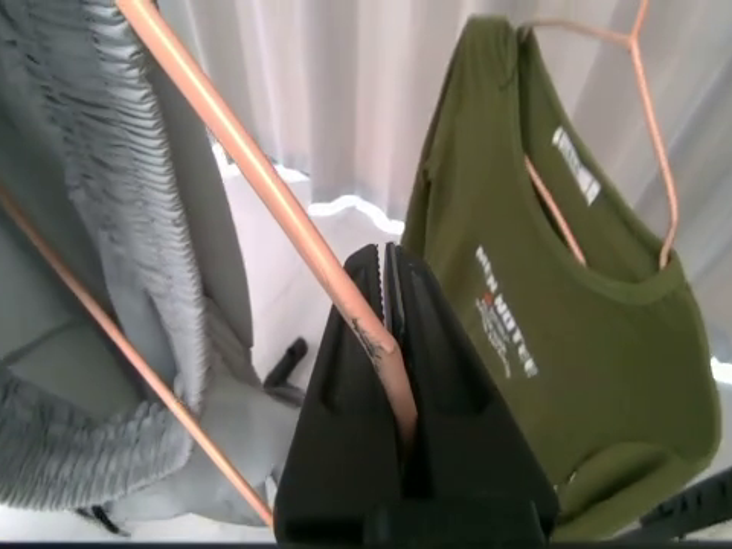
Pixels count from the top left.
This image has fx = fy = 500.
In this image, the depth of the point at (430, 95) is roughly 118.0 cm.
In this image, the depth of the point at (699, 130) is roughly 93.0 cm.
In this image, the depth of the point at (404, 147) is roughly 134.1 cm.
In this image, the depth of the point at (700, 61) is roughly 85.2 cm.
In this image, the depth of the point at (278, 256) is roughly 154.2 cm.
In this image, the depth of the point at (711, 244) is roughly 107.2 cm.
